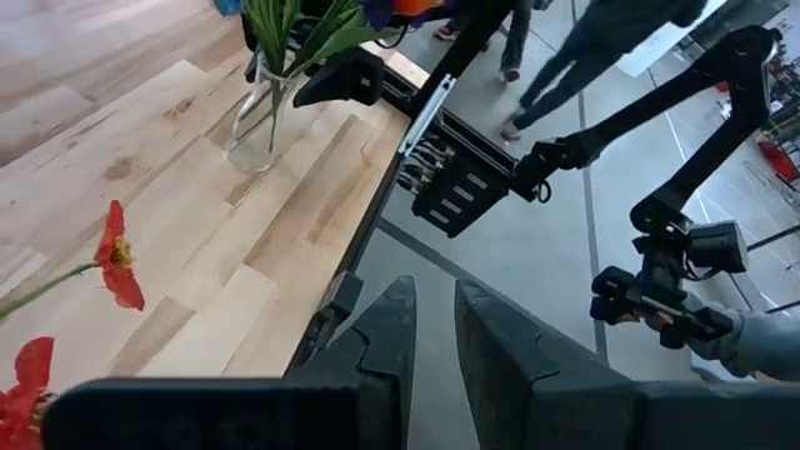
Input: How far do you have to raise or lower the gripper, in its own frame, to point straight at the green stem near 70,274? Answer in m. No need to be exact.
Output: down: 0.10 meters
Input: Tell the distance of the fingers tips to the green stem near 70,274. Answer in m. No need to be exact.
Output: 0.38 meters
